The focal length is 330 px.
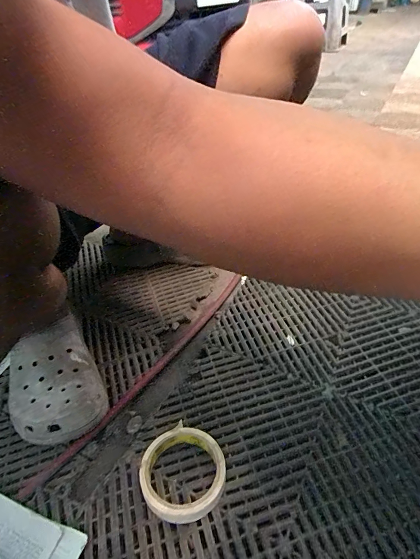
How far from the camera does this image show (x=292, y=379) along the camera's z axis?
48.3 cm

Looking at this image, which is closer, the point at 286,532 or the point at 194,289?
the point at 286,532

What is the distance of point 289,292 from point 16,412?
1.534 ft

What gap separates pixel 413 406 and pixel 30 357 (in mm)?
526

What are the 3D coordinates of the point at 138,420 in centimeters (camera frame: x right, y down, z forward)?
(-9.9, 19.4, 45.4)

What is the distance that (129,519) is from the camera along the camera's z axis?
1.129ft

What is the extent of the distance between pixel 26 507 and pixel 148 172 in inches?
15.78

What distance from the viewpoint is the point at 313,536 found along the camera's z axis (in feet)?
1.083

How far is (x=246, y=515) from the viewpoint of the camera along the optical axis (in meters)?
0.345

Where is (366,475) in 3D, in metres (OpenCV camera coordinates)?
(0.178, 0.223, 0.376)

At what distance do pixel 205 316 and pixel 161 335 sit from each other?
86 mm

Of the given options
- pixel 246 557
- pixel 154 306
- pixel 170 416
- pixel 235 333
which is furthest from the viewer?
pixel 154 306

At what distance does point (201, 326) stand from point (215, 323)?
2.5cm

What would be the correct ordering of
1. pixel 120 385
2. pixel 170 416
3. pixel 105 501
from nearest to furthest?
pixel 105 501 < pixel 170 416 < pixel 120 385

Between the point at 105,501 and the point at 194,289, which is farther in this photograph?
the point at 194,289

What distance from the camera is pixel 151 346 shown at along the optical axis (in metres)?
0.548

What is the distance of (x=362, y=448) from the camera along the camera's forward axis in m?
0.401

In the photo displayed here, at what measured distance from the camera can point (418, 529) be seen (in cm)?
33.6

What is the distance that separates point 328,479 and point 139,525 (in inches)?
8.33

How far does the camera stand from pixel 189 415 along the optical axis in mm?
446

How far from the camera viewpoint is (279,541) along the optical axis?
1.067 feet

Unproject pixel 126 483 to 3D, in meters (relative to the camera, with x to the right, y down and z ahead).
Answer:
(-0.095, 0.234, 0.377)
